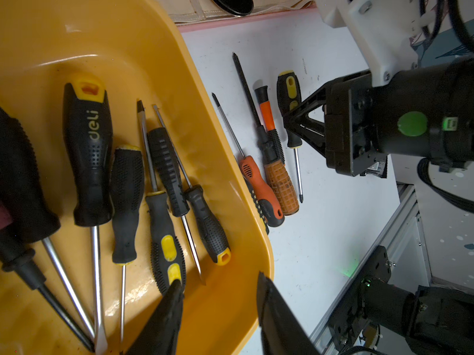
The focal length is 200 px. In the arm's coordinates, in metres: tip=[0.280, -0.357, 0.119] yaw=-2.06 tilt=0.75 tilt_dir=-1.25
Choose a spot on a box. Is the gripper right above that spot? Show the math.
Box: pixel (121, 46)
Where the gripper would land: (168, 245)
Error right in the image ≈ -0.036 m
Error up in the image ≈ 0.143 m
Image right, in the arm's axes = (cos(yaw), sin(yaw)) = (cos(-2.06), sin(-2.06)) = (-0.470, -0.883)
Image up, in the arm's axes = (-sin(yaw), cos(yaw)) = (0.883, -0.470)
Move = error right * image right + error up * image up = -0.036 * (-0.470, -0.883) + 0.143 * (0.883, -0.470) = (0.143, -0.035) m
Target = tip + move = (0.280, -0.357) + (0.143, -0.035) = (0.423, -0.392) m
Length of the move = sqrt(0.143^2 + (-0.035)^2) = 0.147 m
Lined up (within 0.02 m)? 0.147 >= 0.02, so no
